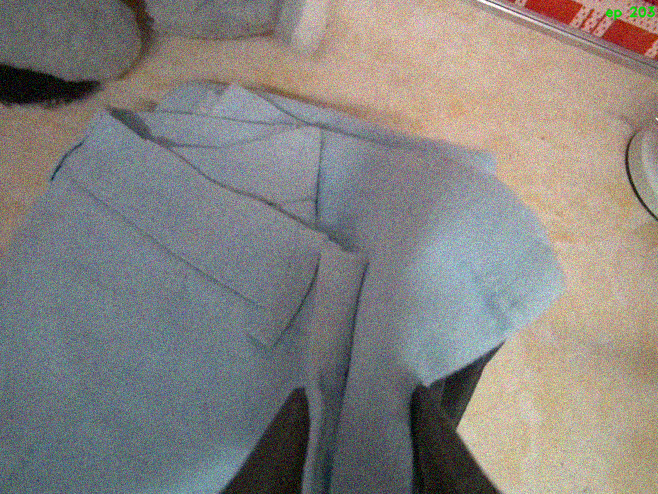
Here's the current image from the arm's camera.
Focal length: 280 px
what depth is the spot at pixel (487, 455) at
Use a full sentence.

The camera is separated from the spot at pixel (487, 455) by 195 mm.

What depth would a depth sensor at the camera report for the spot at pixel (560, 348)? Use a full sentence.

Measured from the camera, the spot at pixel (560, 348) is 216 mm away.

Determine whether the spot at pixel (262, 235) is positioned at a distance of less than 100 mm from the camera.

No

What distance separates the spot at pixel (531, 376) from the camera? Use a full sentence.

The spot at pixel (531, 376) sits 209 mm from the camera.

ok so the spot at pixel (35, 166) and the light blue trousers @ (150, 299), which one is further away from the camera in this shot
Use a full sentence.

Of the spot at pixel (35, 166) and the light blue trousers @ (150, 299), the camera is farther from the spot at pixel (35, 166).

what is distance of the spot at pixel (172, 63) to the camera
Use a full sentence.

The spot at pixel (172, 63) is at a depth of 237 mm.

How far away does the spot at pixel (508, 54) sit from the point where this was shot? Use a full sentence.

The spot at pixel (508, 54) has a depth from the camera of 280 mm.

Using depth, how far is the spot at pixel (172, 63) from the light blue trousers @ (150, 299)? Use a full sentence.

The distance separating the spot at pixel (172, 63) and the light blue trousers @ (150, 299) is roughly 183 mm.

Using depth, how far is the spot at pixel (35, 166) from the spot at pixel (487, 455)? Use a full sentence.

A straight line from the spot at pixel (35, 166) to the spot at pixel (487, 455) would be 371 mm long.

